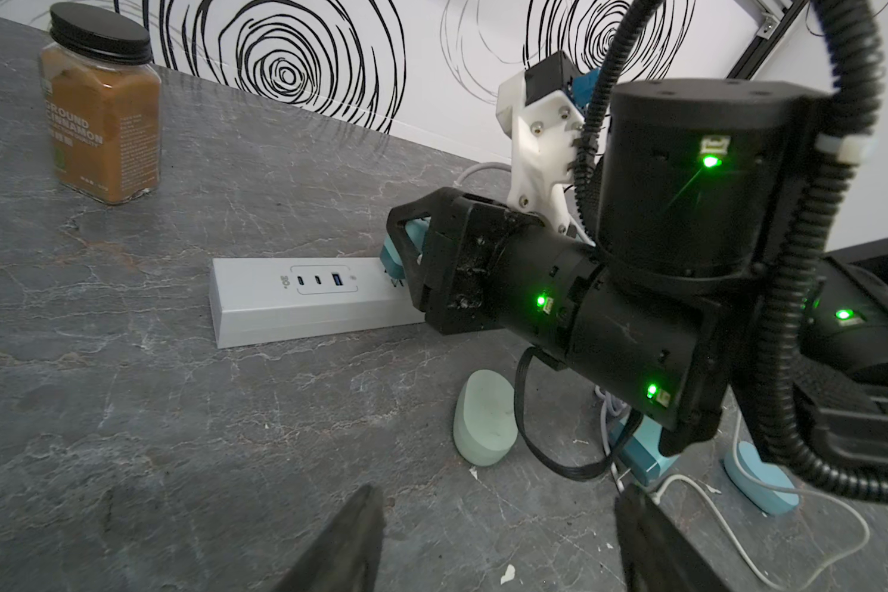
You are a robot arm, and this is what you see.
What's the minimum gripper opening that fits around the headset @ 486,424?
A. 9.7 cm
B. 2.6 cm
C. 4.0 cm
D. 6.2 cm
C. 4.0 cm
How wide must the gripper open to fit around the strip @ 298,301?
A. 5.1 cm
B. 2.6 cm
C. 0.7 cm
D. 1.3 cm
A. 5.1 cm
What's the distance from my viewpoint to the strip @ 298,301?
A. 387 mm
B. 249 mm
B. 249 mm
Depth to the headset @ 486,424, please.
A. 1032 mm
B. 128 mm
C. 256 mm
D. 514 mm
C. 256 mm
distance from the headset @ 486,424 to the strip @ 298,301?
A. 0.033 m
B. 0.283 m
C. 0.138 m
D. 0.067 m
C. 0.138 m
